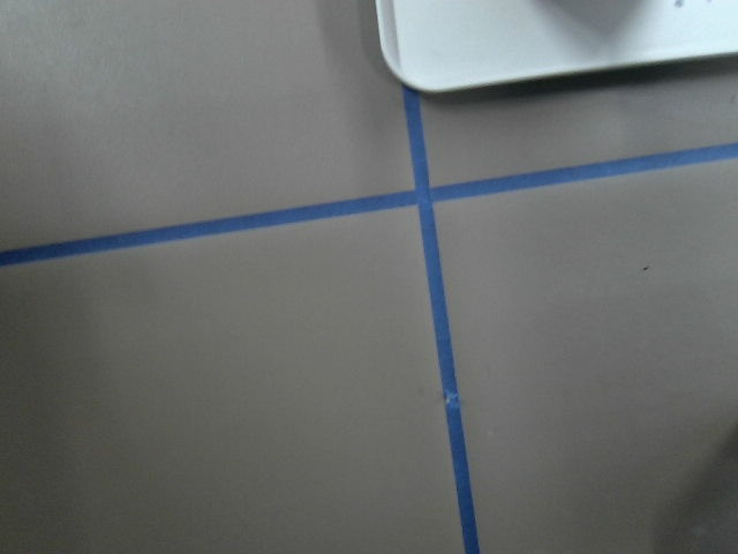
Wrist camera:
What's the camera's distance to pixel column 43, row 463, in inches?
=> 14.4 inches.
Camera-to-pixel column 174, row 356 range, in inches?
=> 14.2 inches.
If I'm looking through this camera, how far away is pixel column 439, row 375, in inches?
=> It's about 14.0 inches away.
